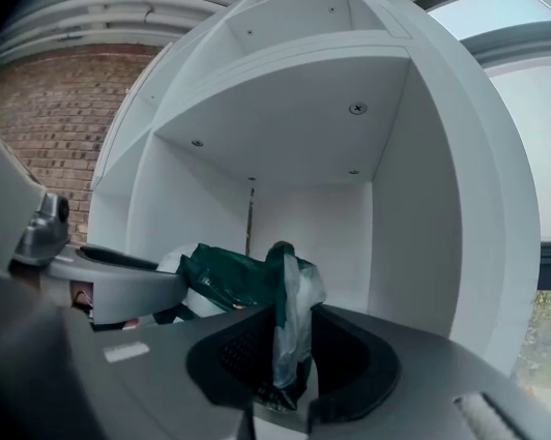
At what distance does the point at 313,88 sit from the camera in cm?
9.5

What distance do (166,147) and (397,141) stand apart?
0.829 feet

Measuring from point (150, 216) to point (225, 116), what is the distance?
137 mm

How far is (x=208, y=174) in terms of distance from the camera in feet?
0.784

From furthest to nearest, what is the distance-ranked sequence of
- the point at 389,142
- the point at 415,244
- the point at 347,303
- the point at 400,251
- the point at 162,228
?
the point at 347,303 → the point at 162,228 → the point at 389,142 → the point at 400,251 → the point at 415,244

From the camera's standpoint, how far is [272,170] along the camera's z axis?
250 mm

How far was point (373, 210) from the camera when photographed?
23.3cm

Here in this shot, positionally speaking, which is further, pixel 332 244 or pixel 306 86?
pixel 332 244

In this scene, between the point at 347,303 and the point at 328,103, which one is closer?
the point at 328,103

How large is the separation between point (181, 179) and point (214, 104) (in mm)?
116

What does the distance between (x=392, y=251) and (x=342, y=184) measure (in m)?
0.174

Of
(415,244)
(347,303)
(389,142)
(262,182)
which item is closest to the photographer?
(415,244)

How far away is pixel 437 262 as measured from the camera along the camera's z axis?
4.9cm

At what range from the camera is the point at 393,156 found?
119mm

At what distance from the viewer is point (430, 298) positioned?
0.163ft

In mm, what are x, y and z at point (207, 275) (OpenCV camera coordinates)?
(-62, 50, 134)

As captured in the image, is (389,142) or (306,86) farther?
(389,142)

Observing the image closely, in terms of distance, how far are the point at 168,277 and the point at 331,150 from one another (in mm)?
204

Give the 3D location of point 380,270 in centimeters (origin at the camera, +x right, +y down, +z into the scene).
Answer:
(13.1, 6.4, 16.4)

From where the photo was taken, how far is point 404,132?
0.084 m

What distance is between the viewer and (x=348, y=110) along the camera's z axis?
108 mm

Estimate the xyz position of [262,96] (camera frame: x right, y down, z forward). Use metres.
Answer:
(-0.013, -0.099, 0.109)

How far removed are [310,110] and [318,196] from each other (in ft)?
0.610
